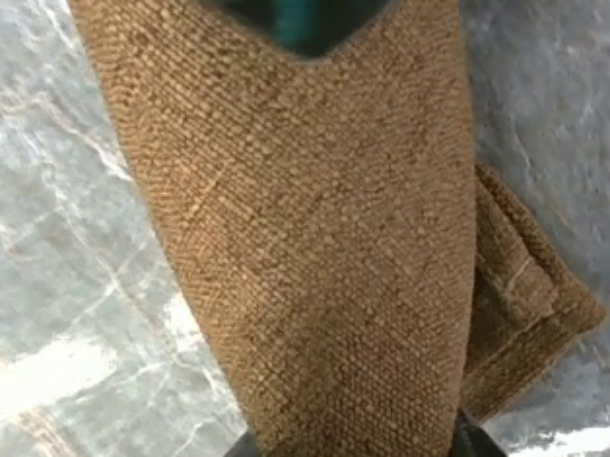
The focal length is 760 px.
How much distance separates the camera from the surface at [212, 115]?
3.7 in
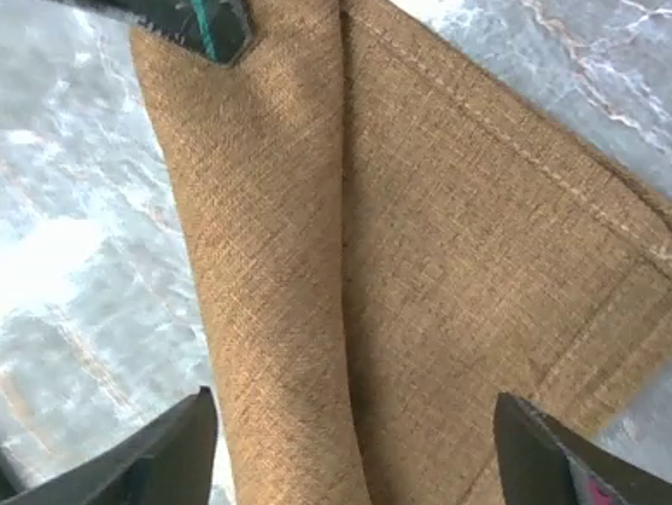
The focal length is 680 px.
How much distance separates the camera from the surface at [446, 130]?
7.5 in
